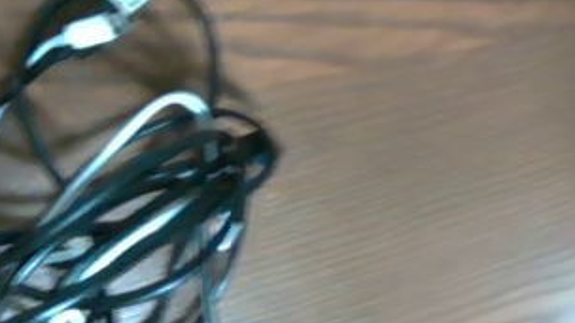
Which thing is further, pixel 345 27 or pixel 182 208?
pixel 345 27

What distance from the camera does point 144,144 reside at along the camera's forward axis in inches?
10.77

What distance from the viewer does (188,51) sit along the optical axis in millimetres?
281

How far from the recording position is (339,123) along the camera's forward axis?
0.320m

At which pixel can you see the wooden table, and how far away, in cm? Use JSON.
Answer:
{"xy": [509, 91], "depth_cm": 37.3}

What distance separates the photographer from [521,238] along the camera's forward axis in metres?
0.385

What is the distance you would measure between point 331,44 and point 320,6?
19 millimetres

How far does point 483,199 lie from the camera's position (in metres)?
0.369

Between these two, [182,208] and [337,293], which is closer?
[182,208]

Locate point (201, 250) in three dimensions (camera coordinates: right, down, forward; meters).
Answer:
(-0.039, 0.040, 0.274)

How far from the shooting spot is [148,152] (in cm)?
24.8

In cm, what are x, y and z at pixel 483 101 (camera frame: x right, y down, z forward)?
(11.3, -3.5, 36.4)

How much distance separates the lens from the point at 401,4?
334 millimetres

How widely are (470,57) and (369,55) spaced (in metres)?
0.068

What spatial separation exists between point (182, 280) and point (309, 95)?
0.112 metres

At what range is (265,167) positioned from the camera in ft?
0.961

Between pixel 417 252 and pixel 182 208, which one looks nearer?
pixel 182 208

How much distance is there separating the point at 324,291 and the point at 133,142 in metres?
0.127
